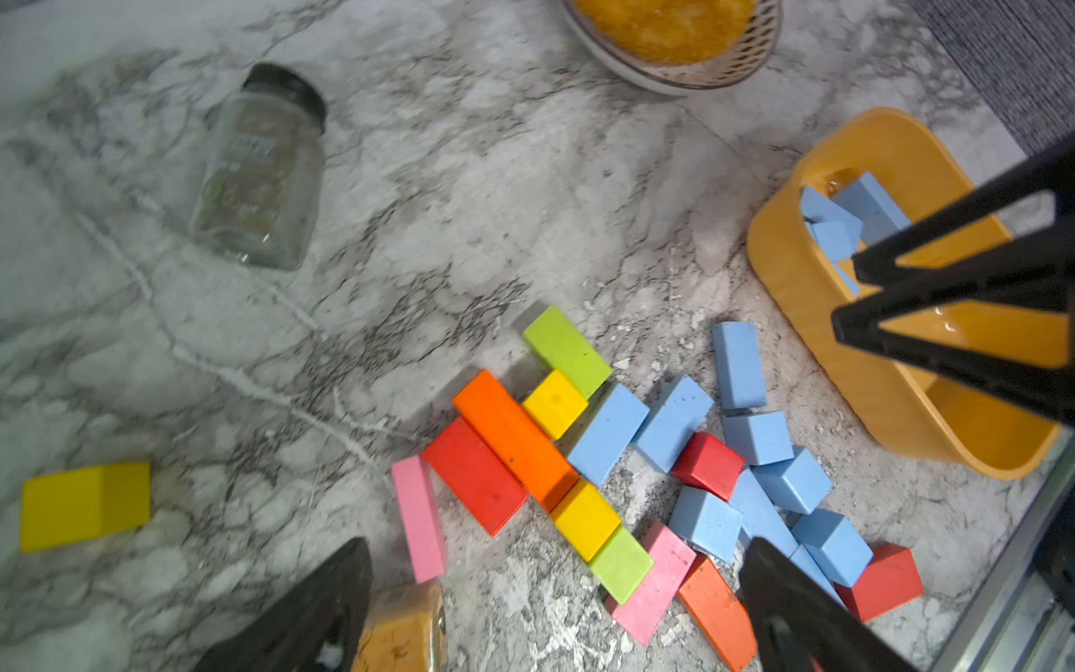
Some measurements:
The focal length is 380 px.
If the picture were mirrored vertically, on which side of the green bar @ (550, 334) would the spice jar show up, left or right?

left

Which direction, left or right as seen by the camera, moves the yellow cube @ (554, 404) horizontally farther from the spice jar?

right

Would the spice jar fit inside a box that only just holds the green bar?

no

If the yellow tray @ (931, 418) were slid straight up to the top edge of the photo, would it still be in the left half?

no

